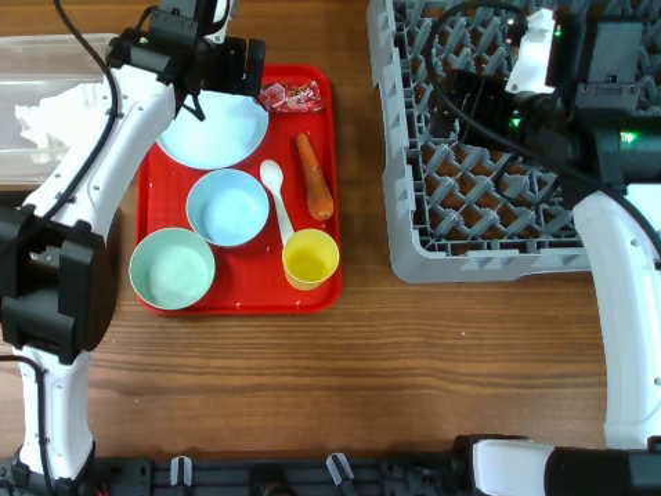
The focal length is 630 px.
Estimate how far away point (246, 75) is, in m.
0.775
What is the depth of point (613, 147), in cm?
44.6
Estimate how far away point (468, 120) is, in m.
0.611
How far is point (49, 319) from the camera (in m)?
0.521
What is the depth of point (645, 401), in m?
0.400
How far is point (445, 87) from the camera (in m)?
0.622
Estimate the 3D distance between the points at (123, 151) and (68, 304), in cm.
13.7
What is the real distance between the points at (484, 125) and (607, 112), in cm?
13.1
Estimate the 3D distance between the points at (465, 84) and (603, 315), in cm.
27.0
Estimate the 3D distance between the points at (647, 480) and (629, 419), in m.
0.042
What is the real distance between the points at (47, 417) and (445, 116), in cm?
48.9
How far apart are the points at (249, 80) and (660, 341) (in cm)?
52.5
